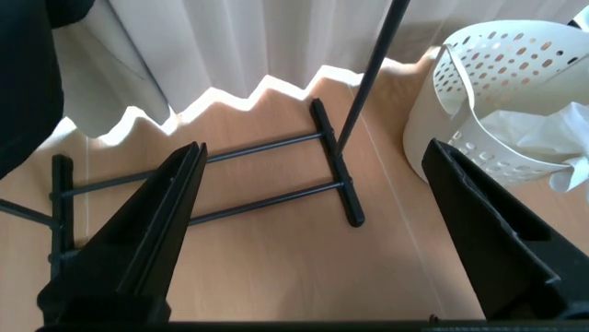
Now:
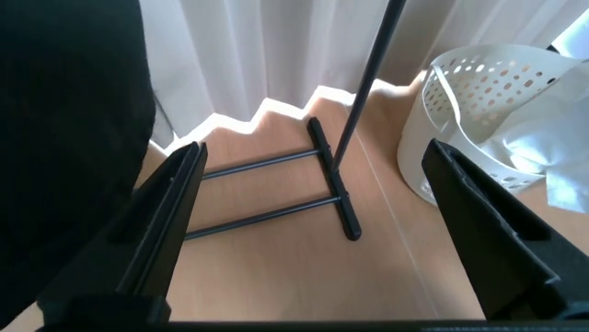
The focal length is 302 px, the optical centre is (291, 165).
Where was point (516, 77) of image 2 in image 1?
[534, 56]
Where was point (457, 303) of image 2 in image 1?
[460, 291]
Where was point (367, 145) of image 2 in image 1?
[372, 127]
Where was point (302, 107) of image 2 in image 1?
[304, 87]
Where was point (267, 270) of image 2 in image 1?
[268, 257]
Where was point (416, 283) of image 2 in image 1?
[419, 270]
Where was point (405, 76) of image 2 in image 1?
[413, 53]
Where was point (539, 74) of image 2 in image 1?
[560, 53]
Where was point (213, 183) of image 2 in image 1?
[212, 167]
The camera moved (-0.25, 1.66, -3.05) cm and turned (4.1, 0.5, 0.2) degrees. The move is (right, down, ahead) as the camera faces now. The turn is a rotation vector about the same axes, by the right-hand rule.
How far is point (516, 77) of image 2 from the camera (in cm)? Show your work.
Match in image 1: (534, 56)
Lens distortion: small
Corrected for the turn = (534, 56) rotated by (-4.1, -0.5, -0.2) degrees = (524, 80)
Parallax in x = 524 - 516 = 8 px, too small to triangulate
Depth ≈ 85.5 cm
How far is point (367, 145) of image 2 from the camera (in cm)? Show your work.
Match in image 1: (372, 127)
Lens distortion: small
Corrected for the turn = (372, 127) rotated by (-4.1, -0.5, -0.2) degrees = (369, 149)
Parallax in y = 149 - 145 = 4 px, too small to triangulate
Depth ≈ 102.7 cm
